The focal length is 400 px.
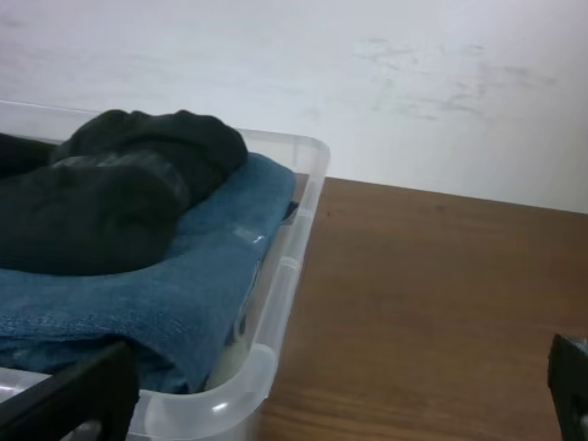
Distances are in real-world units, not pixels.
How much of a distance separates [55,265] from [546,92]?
0.578 metres

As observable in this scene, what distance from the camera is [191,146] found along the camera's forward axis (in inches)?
10.72

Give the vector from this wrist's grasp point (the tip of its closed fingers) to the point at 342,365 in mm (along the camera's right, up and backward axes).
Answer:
(31, -78, -213)

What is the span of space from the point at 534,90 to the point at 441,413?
1.463ft

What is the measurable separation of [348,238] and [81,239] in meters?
0.313

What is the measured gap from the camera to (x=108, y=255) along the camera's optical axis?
0.685ft

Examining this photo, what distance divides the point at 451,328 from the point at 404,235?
0.519 ft

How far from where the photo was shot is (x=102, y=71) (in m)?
0.620

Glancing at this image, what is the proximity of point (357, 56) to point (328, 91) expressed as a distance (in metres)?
0.061

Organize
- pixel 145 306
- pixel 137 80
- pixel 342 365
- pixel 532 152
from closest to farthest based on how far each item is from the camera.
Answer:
pixel 145 306, pixel 342 365, pixel 532 152, pixel 137 80

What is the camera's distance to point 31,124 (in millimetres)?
388

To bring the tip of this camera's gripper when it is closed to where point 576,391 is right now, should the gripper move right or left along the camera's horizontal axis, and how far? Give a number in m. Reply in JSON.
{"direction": "right", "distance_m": 0.048}

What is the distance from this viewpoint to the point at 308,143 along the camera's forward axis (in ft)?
1.150

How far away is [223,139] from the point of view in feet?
0.938

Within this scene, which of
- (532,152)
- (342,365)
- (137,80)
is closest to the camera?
(342,365)

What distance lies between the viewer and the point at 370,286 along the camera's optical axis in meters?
0.393

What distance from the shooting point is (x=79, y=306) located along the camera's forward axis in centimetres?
17.6

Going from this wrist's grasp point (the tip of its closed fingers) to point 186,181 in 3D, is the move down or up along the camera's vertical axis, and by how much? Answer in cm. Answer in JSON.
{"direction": "up", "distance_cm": 5.9}

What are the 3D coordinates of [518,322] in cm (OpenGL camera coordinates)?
(21.1, -9.6, -35.5)

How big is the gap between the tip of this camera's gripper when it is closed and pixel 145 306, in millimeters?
104

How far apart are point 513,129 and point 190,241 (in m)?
0.495

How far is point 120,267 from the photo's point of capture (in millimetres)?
209

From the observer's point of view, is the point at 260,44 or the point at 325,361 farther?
the point at 260,44

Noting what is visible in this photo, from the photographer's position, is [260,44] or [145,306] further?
[260,44]

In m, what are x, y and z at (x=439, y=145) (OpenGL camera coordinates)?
(0.215, 0.111, -0.569)

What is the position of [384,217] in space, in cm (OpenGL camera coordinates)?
(12.1, 0.4, -52.1)

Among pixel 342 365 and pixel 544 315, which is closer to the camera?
pixel 342 365
